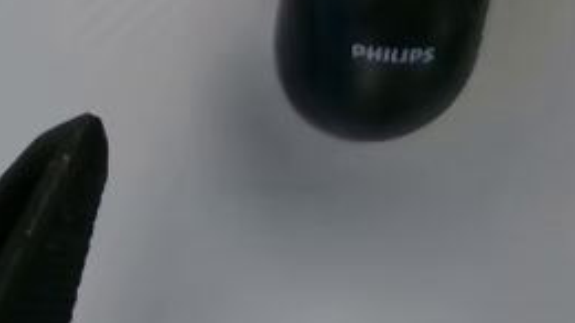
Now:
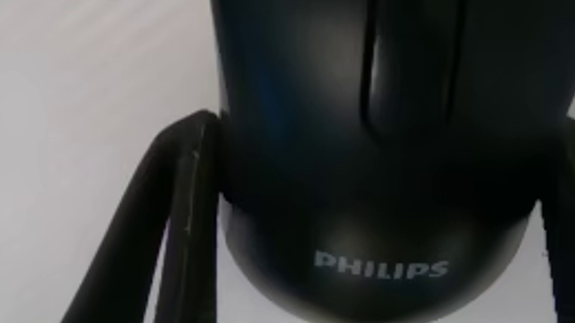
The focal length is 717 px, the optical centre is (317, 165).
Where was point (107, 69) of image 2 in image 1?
[167, 39]
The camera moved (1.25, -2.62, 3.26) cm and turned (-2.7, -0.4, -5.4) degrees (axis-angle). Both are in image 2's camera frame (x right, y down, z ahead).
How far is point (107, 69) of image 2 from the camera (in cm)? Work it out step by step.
In image 1: (167, 39)
Lens distortion: small
With the camera's turn undone = (167, 39) rotated by (2.7, 0.4, 5.4) degrees = (185, -9)
Parallax in x = 185 − 107 = 78 px
Pixels from centre = 185 − 317 = -132 px
Depth = (focal length × move right − pixels from centre × move ahead) / parallax = (717 × 1.25 − (-132) × 3.26) / 78 = (896.25 − (-430.32)) / 78 = 1326.57 / 78 = 17.0 cm
